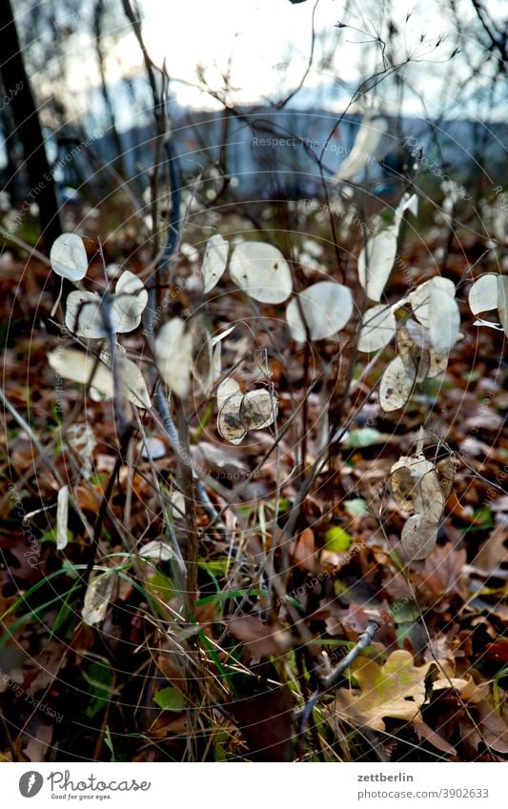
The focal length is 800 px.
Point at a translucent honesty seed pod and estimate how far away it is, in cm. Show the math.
Position in the image: (319, 311)
Edge pixels: (290, 330), (350, 292)
Size in the image = sqrt((350 - 290)**2 + (330 - 292)**2) = 71 px
Actual size ~ 4.2 cm
Depth = focal length * actual size / size in the image = 800 * 4.2 / 71 = 47.3 cm
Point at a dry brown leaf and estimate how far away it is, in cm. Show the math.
Position in the image: (385, 691)
Edge pixels: (336, 711), (431, 664)
Size in the image = sqrt((431 - 336)**2 + (711 - 664)**2) = 106 px
Actual size ~ 6.7 cm
Depth = focal length * actual size / size in the image = 800 * 6.7 / 106 = 50.6 cm
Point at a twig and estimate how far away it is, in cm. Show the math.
Position in the image: (336, 674)
Edge pixels: (299, 732), (377, 620)
Size in the image = sqrt((377 - 299)**2 + (732 - 620)**2) = 136 px
Actual size ~ 8.1 cm
Depth = focal length * actual size / size in the image = 800 * 8.1 / 136 = 47.6 cm
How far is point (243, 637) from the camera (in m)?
0.479
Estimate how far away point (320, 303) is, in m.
0.465
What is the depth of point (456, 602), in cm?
61.3
